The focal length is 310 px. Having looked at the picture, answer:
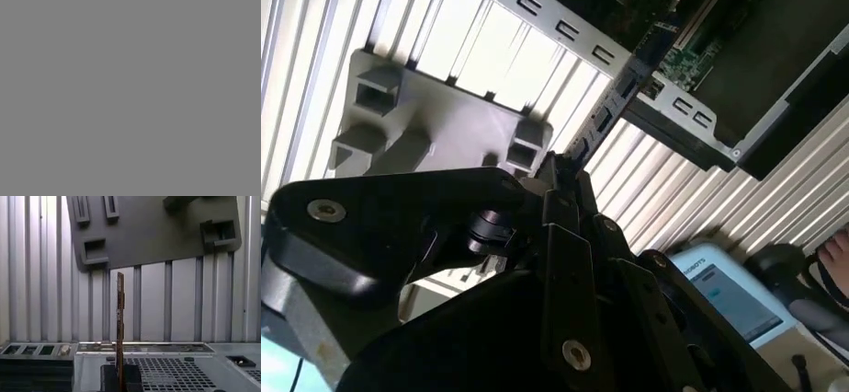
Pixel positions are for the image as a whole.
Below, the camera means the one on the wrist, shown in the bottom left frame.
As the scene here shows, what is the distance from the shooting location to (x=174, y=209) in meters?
0.38

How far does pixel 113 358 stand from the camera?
1.082ft

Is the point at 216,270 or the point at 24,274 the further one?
the point at 216,270

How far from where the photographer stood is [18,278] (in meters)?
0.37

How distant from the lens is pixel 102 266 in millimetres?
381

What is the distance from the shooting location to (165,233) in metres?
0.38

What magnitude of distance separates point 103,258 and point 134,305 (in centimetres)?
8.3

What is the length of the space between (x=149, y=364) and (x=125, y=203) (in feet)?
0.63

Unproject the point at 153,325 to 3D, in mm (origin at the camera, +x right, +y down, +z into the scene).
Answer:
(28, 40, 401)

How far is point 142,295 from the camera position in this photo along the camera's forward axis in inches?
15.52

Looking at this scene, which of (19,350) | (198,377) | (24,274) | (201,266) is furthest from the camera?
(201,266)

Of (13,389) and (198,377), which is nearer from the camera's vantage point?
(13,389)

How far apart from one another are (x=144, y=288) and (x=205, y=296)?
0.261 ft

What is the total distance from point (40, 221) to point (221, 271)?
235 millimetres

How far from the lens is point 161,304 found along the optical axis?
1.309ft

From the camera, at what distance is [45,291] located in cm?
38.0

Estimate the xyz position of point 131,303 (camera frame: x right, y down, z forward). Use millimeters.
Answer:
(0, 12, 393)

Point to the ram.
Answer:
(121, 318)
